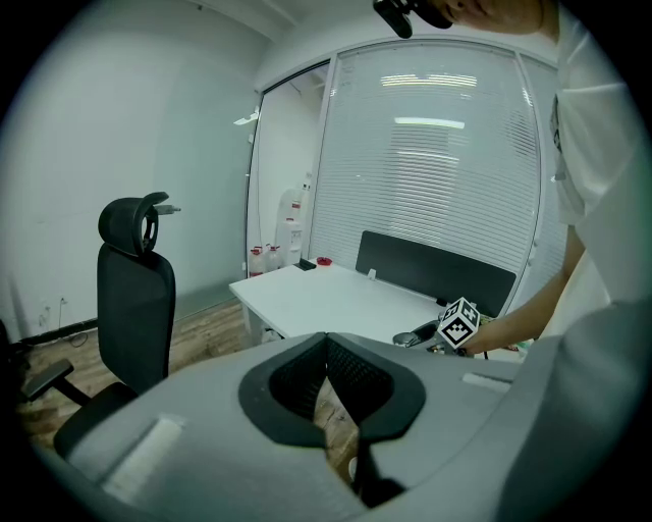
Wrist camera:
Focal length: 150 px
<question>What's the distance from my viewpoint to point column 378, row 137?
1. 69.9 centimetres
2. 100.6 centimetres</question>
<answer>1. 69.9 centimetres</answer>
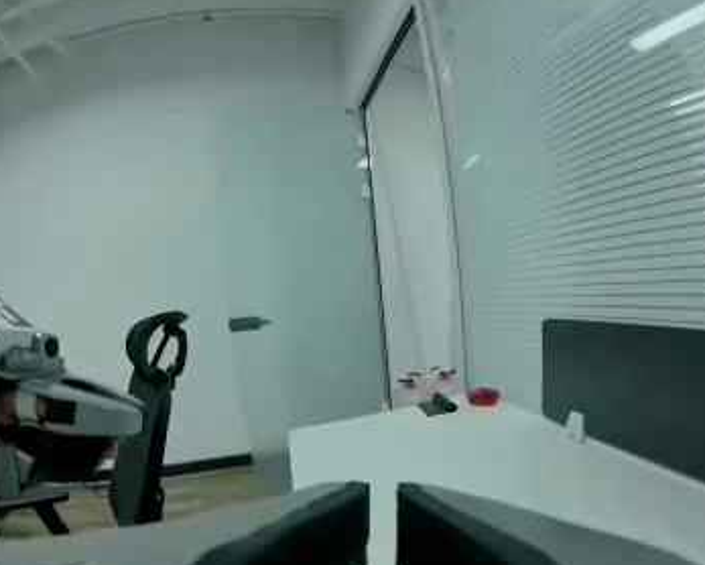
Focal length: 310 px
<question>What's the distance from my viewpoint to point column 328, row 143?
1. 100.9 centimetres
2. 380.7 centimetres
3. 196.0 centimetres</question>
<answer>3. 196.0 centimetres</answer>
